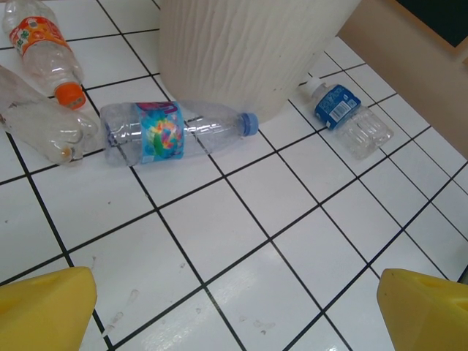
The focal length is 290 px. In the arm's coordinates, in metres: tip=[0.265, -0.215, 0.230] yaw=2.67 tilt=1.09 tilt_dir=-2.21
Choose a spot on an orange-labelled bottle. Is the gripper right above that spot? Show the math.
Orange-labelled bottle: pixel (44, 44)
Where the gripper would land: (161, 340)
Gap right in the image: about -0.187 m
Gap up in the image: about 0.295 m
Image right, in the arm's axes = (cos(yaw), sin(yaw)) = (cos(2.67), sin(2.67)) = (-0.891, 0.454)
Image up, in the arm's axes = (-sin(yaw), cos(yaw)) = (-0.454, -0.891)
Move = gap right * image right + gap up * image up = -0.187 * (-0.891, 0.454) + 0.295 * (-0.454, -0.891) = (0.033, -0.348) m
Target = tip + move = (0.265, -0.215) + (0.033, -0.348) = (0.298, -0.563) m
Length of the move = sqrt(0.033^2 + (-0.348)^2) = 0.350 m
Lined up (within 0.02 m)? 0.350 >= 0.02, so no
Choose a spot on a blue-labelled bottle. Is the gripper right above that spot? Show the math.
Blue-labelled bottle: pixel (176, 131)
Where the gripper would land: (161, 340)
Gap right in the image: about -0.019 m, after correcting for the viewing angle (in raw pixels, the point is right of the landing spot)
Gap up in the image: about 0.196 m
Image right, in the arm's axes = (cos(yaw), sin(yaw)) = (cos(2.67), sin(2.67)) = (-0.891, 0.454)
Image up, in the arm's axes = (-sin(yaw), cos(yaw)) = (-0.454, -0.891)
Move = gap right * image right + gap up * image up = -0.019 * (-0.891, 0.454) + 0.196 * (-0.454, -0.891) = (-0.072, -0.183) m
Target = tip + move = (0.265, -0.215) + (-0.072, -0.183) = (0.193, -0.398) m
Length of the move = sqrt((-0.072)^2 + (-0.183)^2) = 0.197 m
Lined up (within 0.02 m)? 0.197 >= 0.02, so no
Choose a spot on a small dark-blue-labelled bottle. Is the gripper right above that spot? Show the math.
Small dark-blue-labelled bottle: pixel (347, 118)
Where the gripper would land: (161, 340)
Gap right in the image: about 0.245 m
Gap up in the image: about 0.318 m
Image right, in the arm's axes = (cos(yaw), sin(yaw)) = (cos(2.67), sin(2.67)) = (-0.891, 0.454)
Image up, in the arm's axes = (-sin(yaw), cos(yaw)) = (-0.454, -0.891)
Move = gap right * image right + gap up * image up = 0.245 * (-0.891, 0.454) + 0.318 * (-0.454, -0.891) = (-0.363, -0.172) m
Target = tip + move = (0.265, -0.215) + (-0.363, -0.172) = (-0.098, -0.387) m
Length of the move = sqrt((-0.363)^2 + (-0.172)^2) = 0.402 m
Lined up (within 0.02 m)? 0.402 >= 0.02, so no
